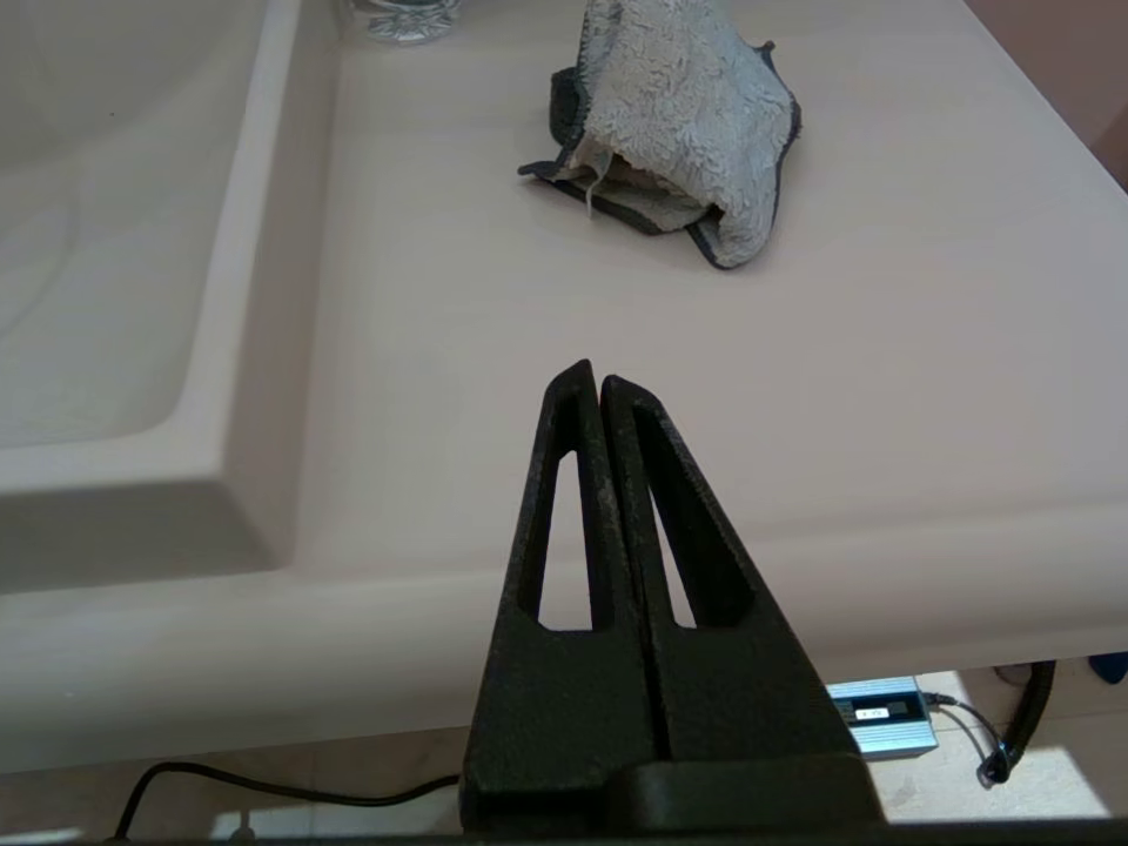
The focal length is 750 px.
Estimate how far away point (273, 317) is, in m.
0.250
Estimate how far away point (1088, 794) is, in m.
0.946
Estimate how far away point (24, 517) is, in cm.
20.3
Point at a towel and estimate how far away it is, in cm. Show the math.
Pixel: (676, 118)
Endpoints: (571, 67), (781, 164)
Span in pixels = √((781 − 571)² + (164 − 67)²) = 231 px
Physical span ≈ 9.5 cm
Depth = focal length × physical span ÷ span in pixels = 750 × 9.5 ÷ 231 = 30.8 cm
